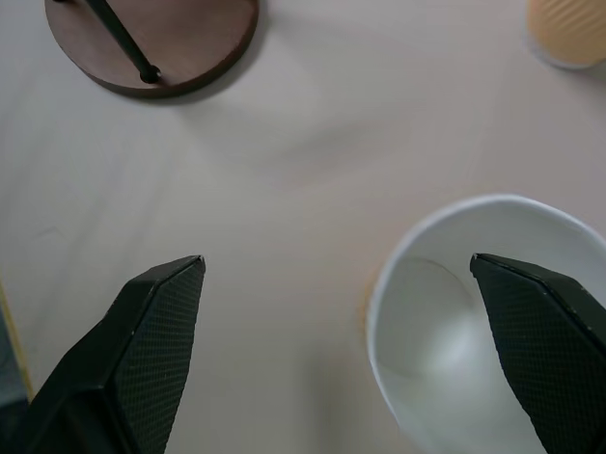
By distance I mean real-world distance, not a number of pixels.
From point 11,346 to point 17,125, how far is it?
0.107 m

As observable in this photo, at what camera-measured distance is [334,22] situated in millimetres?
204

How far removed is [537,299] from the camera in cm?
7.5

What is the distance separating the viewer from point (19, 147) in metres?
0.183

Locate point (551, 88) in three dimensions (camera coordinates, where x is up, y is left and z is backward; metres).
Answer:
(0.076, -0.135, -0.206)

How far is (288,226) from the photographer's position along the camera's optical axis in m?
0.184

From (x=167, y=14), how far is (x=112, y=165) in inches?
3.26

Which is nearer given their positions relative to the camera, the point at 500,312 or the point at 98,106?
the point at 500,312

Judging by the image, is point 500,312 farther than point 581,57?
No

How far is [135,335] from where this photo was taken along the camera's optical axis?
6.2 cm

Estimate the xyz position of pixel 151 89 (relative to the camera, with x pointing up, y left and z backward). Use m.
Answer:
(0.068, 0.074, -0.185)

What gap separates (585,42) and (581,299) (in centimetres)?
16.7

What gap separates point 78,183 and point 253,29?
119mm

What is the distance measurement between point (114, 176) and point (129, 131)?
24mm

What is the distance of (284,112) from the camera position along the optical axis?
195 mm

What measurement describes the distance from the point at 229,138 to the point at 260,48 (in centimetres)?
5.3

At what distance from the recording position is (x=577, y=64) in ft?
0.648

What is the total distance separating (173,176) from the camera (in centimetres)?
18.5

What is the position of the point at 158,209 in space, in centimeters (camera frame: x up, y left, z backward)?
(0.8, 6.9, -18.1)

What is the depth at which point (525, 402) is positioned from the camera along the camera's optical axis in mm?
78
